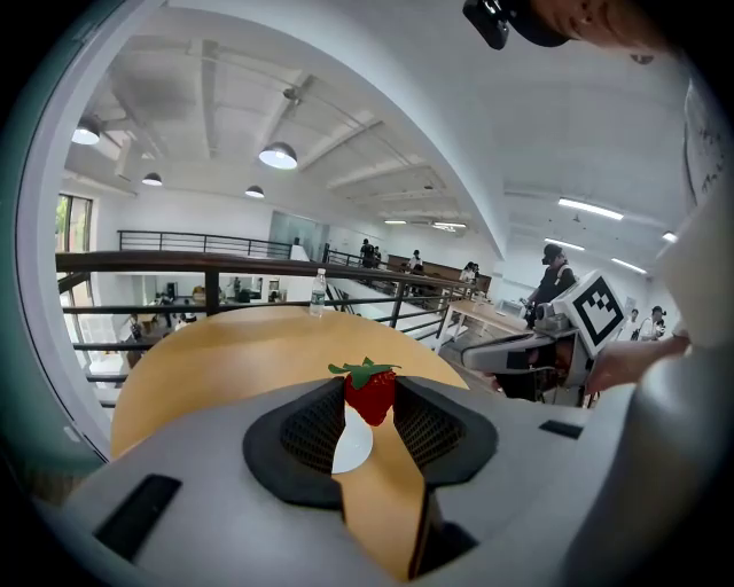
[request] Point to the small red strawberry, then give the depth in m.
[reply] (369,392), 0.10m
